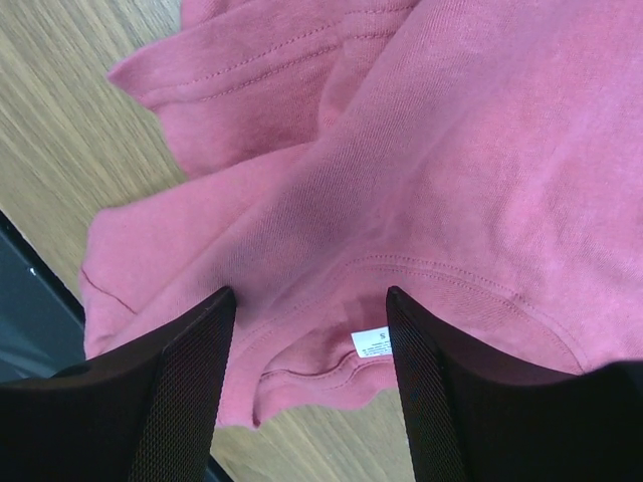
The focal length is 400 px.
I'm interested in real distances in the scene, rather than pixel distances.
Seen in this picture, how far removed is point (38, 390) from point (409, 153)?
4.24 inches

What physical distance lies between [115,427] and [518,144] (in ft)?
0.468

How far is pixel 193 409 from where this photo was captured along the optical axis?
10.0cm

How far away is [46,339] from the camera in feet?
0.735

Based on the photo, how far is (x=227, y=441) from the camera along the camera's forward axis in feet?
0.802

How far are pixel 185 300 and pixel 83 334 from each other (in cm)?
11.5

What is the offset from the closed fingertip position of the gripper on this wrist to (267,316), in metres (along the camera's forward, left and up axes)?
(0.016, 0.018, -0.011)

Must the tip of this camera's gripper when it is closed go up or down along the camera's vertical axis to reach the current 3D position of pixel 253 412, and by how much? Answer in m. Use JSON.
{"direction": "down", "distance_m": 0.071}

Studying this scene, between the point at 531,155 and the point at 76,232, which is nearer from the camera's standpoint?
the point at 531,155

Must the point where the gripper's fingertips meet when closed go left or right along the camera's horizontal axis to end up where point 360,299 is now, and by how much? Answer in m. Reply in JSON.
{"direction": "right", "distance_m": 0.022}

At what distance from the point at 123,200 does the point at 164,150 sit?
34mm

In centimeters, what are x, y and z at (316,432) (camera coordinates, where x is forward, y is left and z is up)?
(23.1, 0.4, -11.1)

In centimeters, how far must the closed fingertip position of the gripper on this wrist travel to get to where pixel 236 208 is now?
4.3

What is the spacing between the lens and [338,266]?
0.527 ft

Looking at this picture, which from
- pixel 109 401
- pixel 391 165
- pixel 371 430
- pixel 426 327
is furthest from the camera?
pixel 371 430

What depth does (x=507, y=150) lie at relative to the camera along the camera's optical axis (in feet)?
0.457

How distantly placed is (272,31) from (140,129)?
0.228 feet

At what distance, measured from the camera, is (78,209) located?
0.600 feet

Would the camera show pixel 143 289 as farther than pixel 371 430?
No

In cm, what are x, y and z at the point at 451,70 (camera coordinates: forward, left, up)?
(10.9, -3.5, 4.8)

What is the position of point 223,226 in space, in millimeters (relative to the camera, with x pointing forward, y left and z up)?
(152, 39, 6)

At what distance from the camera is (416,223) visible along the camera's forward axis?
0.155 m

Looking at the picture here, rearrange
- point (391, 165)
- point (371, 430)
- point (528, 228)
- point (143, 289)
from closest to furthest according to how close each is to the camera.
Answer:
point (391, 165), point (528, 228), point (143, 289), point (371, 430)

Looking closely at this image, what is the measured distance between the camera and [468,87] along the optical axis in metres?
0.116

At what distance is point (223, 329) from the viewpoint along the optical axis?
0.129 meters

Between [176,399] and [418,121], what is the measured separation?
3.86 inches
